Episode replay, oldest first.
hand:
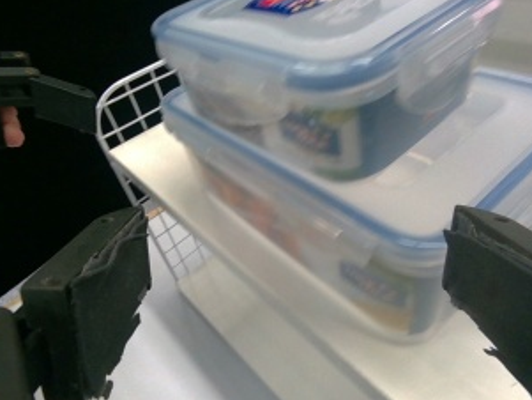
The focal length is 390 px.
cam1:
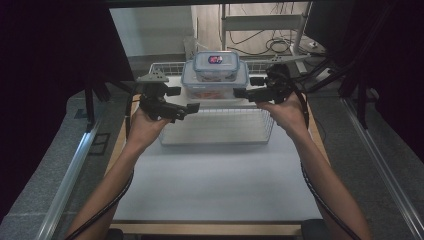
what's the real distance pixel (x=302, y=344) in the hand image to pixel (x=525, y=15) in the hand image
156.4 centimetres
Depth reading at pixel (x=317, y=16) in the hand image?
14.2 centimetres
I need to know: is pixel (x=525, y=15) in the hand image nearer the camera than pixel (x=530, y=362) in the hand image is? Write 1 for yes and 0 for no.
0
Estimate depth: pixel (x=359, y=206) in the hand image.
13.9 centimetres
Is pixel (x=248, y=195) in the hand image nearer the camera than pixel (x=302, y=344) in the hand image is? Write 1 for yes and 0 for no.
1
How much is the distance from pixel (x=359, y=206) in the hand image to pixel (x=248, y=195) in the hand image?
7.9 centimetres
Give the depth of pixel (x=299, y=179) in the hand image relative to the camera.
15.5 centimetres
